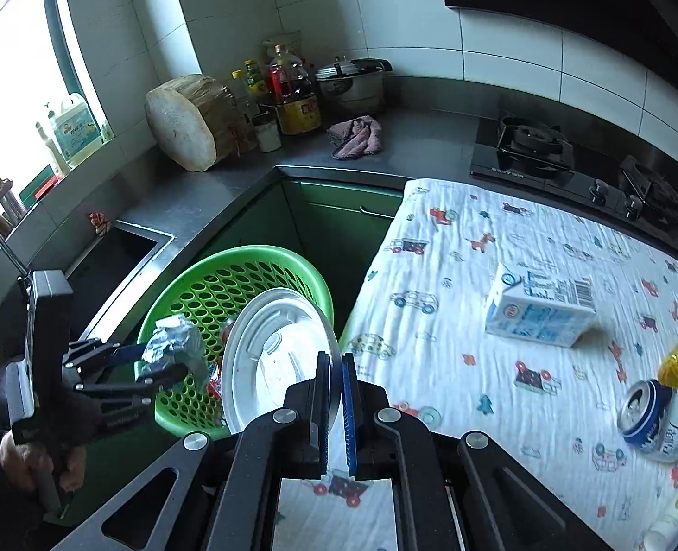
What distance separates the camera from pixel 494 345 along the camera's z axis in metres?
0.247

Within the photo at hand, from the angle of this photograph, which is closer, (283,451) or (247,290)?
(283,451)

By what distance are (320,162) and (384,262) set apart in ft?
1.195

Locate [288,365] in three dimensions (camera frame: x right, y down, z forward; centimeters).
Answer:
(-2.5, 4.5, 13.6)

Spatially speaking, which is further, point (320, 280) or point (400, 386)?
point (320, 280)

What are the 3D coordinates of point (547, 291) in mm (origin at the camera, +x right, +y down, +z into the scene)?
(186, 12, 205)

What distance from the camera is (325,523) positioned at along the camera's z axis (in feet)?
0.537

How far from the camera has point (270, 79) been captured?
61.8cm

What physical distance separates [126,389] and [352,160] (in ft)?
1.897

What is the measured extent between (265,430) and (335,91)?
0.854 meters

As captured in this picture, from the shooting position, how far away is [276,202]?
67.8cm

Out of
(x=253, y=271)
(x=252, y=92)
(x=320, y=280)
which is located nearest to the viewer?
(x=320, y=280)

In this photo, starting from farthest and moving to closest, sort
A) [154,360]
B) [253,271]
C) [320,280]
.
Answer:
1. [253,271]
2. [320,280]
3. [154,360]

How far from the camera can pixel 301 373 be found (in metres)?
0.129

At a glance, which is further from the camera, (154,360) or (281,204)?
(281,204)

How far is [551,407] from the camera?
0.190m

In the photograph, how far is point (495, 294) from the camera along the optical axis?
23.5cm

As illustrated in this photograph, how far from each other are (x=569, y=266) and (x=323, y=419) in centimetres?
38.5

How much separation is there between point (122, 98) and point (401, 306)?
1.017 m

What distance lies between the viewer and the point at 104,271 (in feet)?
2.014

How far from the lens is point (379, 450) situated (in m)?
0.066

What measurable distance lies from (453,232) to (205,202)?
51.2 centimetres

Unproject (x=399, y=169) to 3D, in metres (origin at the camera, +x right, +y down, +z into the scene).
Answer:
(0.120, -0.211, 0.534)
